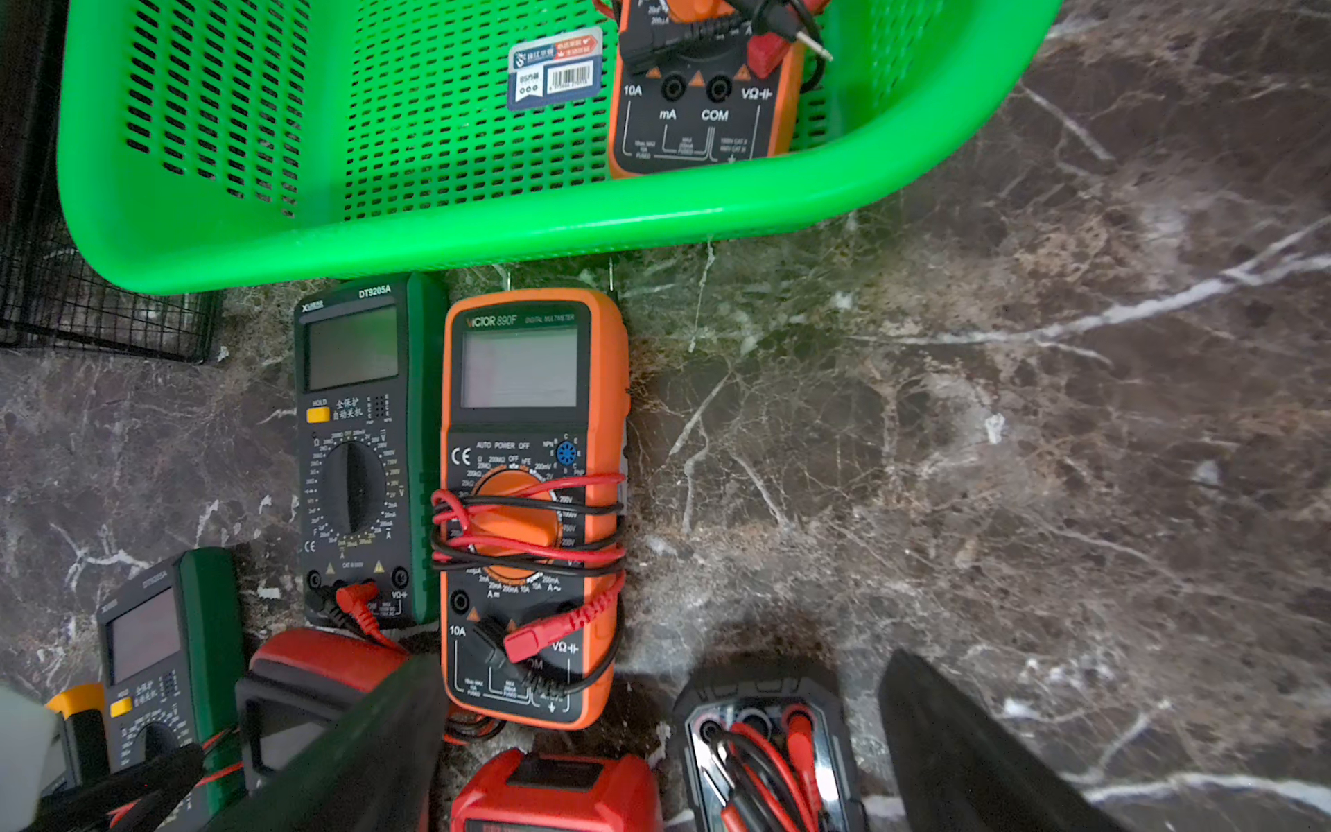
In this photo, the way the green basket seen at 288,140 must go, left or right, to reach the orange multimeter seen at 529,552 is right.
For the green basket seen at 288,140 to get to the sticker, it must be dragged across the image to the right.
For the orange multimeter versus the sticker in the camera frame, the vertical direction is down.
the green basket seen at 288,140 is the destination; in depth from the camera, the orange multimeter goes farther
Along the image's vertical axis, the orange multimeter is displaced from the green basket seen at 288,140 in this direction: down.
To bring the green-cased meter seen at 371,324 to the horizontal middle of the image, push it to the right.
The answer for where the sticker is vertically in the image relative to the green-cased meter is up.
